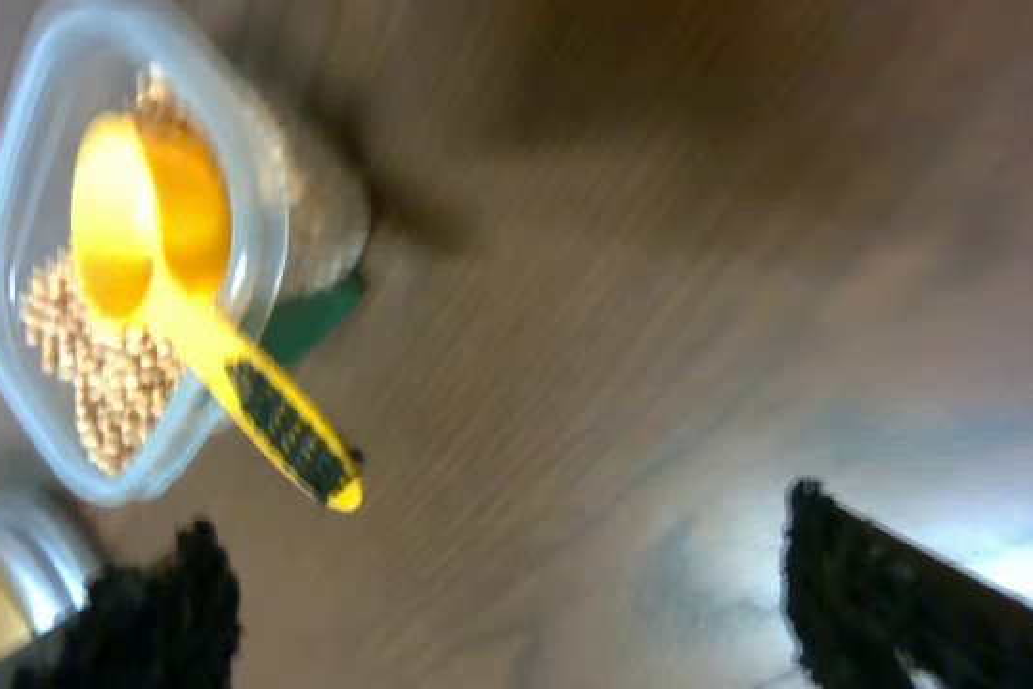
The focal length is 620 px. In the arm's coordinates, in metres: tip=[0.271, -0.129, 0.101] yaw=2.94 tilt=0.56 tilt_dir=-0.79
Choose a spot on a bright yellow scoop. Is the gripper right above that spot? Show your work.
Bright yellow scoop: at (176, 274)
Spot straight below the gripper: (656, 411)
Gap right in the image: about -0.123 m
Gap up in the image: about 0.042 m
Image right, in the arm's axes = (cos(yaw), sin(yaw)) = (cos(2.94), sin(2.94)) = (-0.980, 0.200)
Image up, in the arm's axes = (-sin(yaw), cos(yaw)) = (-0.200, -0.980)
Move = gap right * image right + gap up * image up = -0.123 * (-0.980, 0.200) + 0.042 * (-0.200, -0.980) = (0.112, -0.066) m
Goal = tip + move = (0.271, -0.129) + (0.112, -0.066) = (0.383, -0.195) m
Distance to move = sqrt(0.112^2 + (-0.066)^2) = 0.130 m
Lined up (within 0.02 m)? 0.130 >= 0.02, so no
